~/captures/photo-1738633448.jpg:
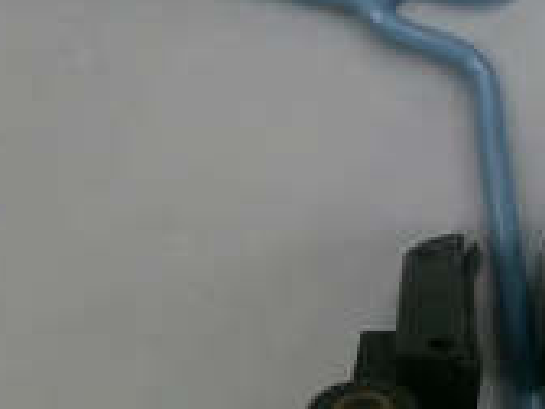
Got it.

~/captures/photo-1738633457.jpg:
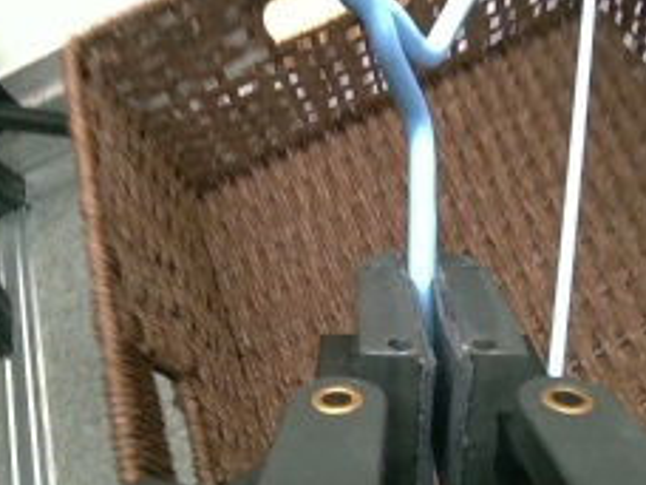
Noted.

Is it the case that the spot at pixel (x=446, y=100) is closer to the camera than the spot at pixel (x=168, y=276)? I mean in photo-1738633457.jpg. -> Nope
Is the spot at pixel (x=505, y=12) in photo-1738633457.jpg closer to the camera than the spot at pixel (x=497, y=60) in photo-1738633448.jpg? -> Nope
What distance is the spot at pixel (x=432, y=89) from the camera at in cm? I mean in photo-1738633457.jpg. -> Approximately 36 centimetres
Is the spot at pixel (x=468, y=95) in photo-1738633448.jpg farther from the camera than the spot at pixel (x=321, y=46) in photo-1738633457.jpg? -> Nope
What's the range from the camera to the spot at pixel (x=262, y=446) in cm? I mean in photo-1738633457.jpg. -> Approximately 28 centimetres
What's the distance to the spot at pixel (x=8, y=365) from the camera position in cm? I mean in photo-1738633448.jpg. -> Approximately 12 centimetres
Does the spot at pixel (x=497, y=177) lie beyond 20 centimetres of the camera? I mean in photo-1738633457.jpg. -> Yep
